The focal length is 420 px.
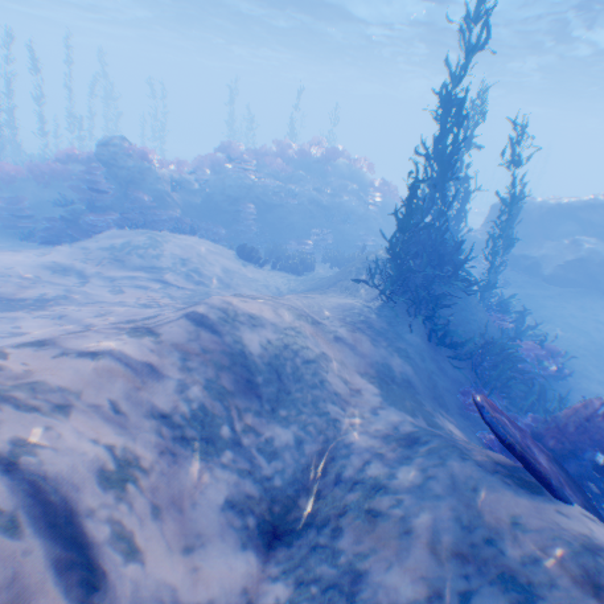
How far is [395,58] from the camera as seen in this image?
38508 millimetres

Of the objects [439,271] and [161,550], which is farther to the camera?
[439,271]

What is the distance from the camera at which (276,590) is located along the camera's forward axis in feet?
12.1

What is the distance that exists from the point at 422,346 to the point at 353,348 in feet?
7.57

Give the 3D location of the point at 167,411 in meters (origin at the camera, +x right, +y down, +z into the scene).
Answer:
(-1.33, 1.09, 4.34)

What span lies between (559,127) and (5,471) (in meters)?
88.5

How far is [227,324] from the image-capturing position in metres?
5.58

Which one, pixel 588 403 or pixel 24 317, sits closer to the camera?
pixel 588 403

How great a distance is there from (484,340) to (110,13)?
159 feet

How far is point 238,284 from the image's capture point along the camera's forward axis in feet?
40.1

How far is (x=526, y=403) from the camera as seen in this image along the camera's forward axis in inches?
395

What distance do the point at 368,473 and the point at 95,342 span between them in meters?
3.21

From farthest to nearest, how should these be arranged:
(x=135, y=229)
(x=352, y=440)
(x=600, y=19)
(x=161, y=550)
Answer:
(x=600, y=19) → (x=135, y=229) → (x=352, y=440) → (x=161, y=550)

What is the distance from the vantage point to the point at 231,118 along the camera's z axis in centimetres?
3571

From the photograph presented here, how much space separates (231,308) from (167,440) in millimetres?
2227

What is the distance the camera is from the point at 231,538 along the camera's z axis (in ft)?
12.8

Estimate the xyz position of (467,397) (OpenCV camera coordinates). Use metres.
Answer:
(3.44, 1.95, 8.67)

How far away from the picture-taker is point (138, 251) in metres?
11.8

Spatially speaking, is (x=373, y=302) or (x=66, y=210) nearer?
(x=373, y=302)

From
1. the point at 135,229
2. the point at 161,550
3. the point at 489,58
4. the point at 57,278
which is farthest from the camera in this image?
the point at 489,58

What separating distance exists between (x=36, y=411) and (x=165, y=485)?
1.22 m

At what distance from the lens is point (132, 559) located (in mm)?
3213

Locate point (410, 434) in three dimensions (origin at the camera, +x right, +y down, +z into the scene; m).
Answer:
(1.33, 1.59, 5.13)
